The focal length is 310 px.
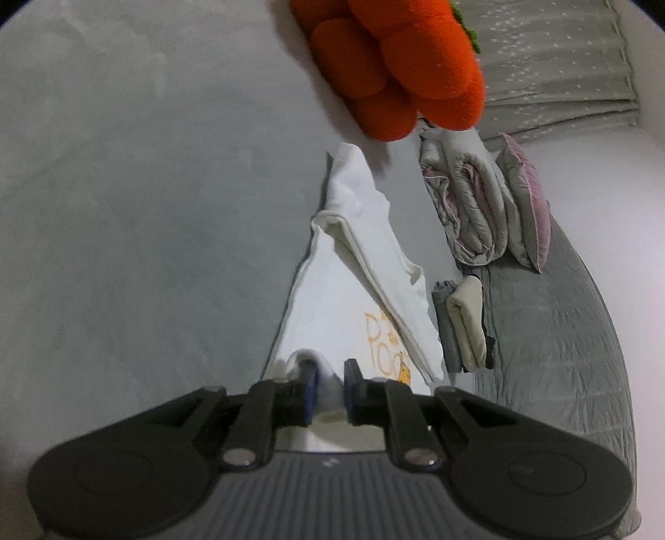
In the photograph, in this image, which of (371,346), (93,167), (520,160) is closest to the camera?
(93,167)

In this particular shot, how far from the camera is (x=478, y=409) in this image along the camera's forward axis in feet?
0.270

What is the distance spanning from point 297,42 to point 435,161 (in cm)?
84.7

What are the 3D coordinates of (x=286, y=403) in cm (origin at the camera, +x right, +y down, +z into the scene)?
(-1.4, 3.6, 9.6)

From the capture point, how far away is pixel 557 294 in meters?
1.066

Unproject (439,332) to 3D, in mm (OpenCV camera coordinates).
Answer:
(236, 84, 643)

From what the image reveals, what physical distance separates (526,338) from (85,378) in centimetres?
123.4

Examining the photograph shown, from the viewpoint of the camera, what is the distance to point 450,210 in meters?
1.071

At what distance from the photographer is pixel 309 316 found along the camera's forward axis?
20.6 centimetres

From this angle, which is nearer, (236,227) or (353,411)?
(353,411)

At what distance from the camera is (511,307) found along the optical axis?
1.102 m

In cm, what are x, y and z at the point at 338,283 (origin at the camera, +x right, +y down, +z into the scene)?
(0.7, -0.8, 25.6)

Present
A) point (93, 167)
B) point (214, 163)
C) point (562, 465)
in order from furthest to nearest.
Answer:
point (214, 163) > point (93, 167) > point (562, 465)

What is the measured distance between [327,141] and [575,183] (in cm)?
207.3

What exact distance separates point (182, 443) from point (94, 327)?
0.059 metres

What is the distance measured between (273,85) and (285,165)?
90 millimetres

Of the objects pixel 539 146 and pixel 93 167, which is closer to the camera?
pixel 93 167

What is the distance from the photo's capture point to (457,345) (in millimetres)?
635

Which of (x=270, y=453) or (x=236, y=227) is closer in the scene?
(x=270, y=453)

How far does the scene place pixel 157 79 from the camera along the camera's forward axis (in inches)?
4.73

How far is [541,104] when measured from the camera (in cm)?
166.8

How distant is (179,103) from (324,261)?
15.4cm

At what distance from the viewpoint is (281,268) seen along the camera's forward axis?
196 mm
